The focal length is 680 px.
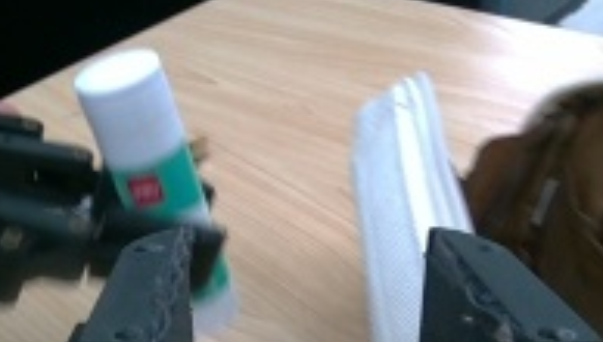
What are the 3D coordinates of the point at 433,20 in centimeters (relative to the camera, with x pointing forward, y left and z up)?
(54.4, -10.0, 11.5)

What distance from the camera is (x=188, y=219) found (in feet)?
0.688

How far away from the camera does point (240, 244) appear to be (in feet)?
1.112

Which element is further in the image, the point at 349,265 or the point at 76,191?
the point at 349,265

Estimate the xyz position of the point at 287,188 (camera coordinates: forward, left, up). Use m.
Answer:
(0.375, 0.008, -0.010)

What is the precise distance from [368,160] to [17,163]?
0.112m

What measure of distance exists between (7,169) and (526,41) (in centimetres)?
39.0

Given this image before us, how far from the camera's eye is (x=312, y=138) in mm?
416

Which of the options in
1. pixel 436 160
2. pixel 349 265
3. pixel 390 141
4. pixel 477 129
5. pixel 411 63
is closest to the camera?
pixel 436 160

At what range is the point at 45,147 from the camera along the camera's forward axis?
0.220m

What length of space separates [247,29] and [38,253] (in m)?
0.415

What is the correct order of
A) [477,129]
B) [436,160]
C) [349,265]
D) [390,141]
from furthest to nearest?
[477,129] → [349,265] → [390,141] → [436,160]

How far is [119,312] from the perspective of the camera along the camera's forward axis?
2.94 inches

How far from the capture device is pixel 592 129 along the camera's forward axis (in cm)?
24.7

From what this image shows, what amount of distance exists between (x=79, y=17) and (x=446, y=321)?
4.131ft

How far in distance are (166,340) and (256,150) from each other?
1.113 feet

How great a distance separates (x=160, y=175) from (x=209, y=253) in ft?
0.092

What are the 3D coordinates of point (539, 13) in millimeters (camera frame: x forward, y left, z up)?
(1878, -621, 408)

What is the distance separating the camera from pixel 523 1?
1.784 meters

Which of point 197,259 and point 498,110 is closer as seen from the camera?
point 197,259

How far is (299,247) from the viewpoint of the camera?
33.2cm

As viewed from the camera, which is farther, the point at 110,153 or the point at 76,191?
the point at 76,191

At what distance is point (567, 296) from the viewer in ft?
0.823
